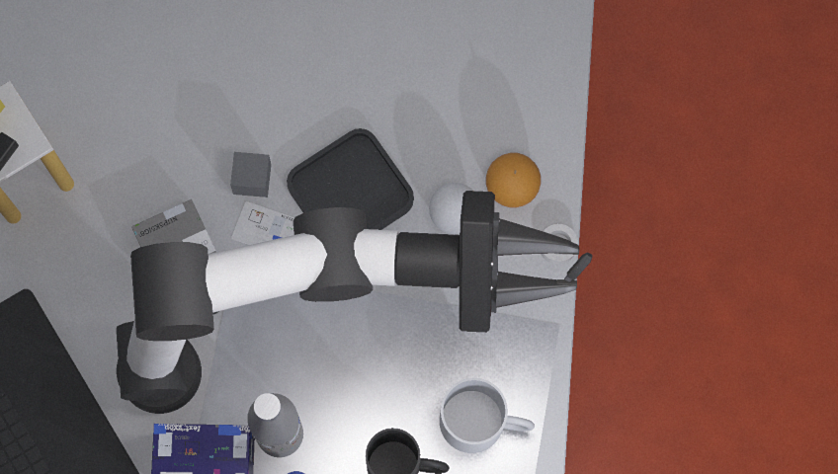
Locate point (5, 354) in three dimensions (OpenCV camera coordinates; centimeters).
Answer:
(-52.4, 14.9, 229.3)

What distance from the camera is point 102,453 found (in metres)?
2.264

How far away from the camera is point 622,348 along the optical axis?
2951 millimetres

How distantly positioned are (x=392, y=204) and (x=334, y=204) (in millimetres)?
76

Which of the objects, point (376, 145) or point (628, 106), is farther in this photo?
point (628, 106)

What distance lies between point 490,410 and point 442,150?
1.148 ft

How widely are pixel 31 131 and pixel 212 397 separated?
40.4 centimetres

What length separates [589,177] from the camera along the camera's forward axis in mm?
3020

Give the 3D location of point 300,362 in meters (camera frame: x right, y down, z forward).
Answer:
(-0.151, 0.161, 2.305)

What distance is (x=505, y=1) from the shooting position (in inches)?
95.62

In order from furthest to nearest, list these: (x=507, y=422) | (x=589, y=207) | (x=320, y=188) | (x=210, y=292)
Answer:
(x=589, y=207) > (x=320, y=188) > (x=507, y=422) > (x=210, y=292)

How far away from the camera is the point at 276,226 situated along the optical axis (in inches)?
92.47

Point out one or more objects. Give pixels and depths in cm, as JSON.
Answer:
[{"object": "mug", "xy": [398, 454], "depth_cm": 227.4}]

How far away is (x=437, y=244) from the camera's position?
194.4cm

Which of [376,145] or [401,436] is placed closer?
[401,436]

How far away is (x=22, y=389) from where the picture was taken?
7.487 ft

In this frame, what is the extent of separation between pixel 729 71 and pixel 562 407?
0.980 meters

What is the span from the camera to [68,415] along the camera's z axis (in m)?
2.275
